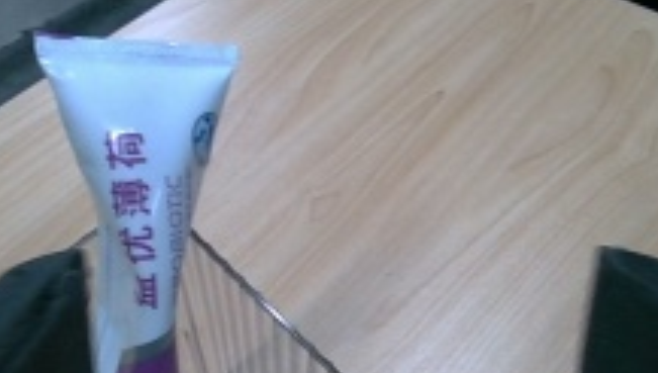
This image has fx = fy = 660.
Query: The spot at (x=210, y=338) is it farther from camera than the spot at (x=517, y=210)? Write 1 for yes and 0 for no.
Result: 0
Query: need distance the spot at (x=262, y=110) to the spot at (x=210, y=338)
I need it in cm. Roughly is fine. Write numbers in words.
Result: Eighteen centimetres.
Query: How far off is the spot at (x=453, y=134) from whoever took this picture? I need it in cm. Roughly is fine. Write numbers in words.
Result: Thirty-five centimetres.
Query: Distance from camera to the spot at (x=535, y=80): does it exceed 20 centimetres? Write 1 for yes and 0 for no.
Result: 1
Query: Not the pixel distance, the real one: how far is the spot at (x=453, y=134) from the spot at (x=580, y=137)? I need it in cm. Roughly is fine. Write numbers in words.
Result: Six centimetres.
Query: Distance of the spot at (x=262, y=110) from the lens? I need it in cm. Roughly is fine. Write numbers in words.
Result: Thirty-six centimetres.
